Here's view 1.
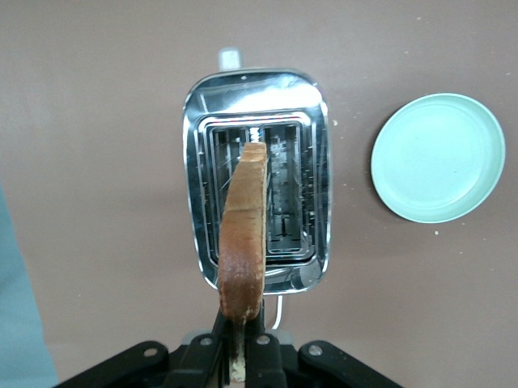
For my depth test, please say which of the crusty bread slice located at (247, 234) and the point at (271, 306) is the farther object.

point at (271, 306)

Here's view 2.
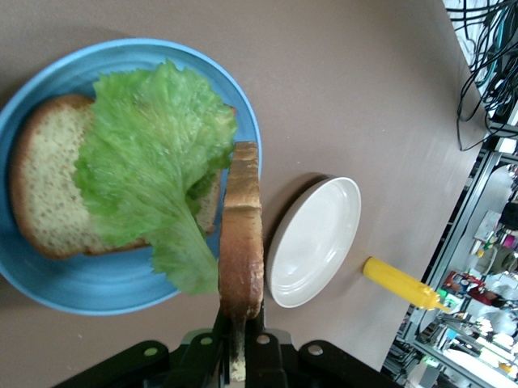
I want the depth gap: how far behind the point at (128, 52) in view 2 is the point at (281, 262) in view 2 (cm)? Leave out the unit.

24.6

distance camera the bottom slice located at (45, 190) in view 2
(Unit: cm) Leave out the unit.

18.1

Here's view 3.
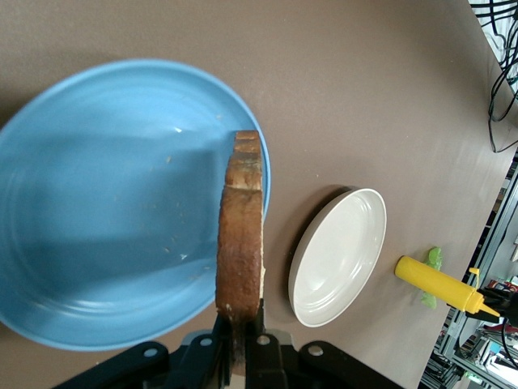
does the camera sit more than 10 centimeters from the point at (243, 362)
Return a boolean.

true

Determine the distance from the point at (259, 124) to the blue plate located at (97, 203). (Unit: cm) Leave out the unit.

15.2

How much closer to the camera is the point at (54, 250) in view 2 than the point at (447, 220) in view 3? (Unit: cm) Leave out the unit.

62.1

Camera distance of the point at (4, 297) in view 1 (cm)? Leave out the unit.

57.7

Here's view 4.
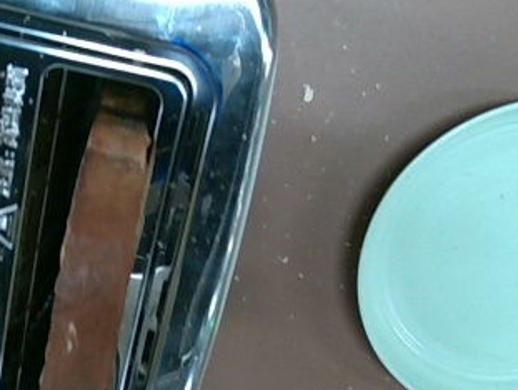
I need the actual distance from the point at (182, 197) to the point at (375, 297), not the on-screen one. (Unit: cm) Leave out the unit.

22.7

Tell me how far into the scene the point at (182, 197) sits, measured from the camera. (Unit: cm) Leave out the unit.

20.1

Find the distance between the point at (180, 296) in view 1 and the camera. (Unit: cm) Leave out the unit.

56.6

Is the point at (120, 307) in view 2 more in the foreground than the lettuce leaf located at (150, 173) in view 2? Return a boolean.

false

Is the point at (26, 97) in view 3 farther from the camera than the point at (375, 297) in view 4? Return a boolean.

false

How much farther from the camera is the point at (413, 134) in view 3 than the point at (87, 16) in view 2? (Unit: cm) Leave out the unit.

32.7

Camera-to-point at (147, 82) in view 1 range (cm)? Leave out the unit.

48.3

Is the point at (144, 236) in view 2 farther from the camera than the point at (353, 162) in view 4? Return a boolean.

false

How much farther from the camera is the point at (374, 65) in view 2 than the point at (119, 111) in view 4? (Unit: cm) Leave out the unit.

22.8

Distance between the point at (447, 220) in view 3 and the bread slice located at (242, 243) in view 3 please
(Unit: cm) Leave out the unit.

84.9

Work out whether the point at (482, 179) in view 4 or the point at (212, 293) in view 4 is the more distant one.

point at (482, 179) in view 4

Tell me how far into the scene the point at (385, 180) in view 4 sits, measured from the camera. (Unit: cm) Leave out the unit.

39.6

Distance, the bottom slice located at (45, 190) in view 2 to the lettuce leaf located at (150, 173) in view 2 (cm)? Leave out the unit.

6.7

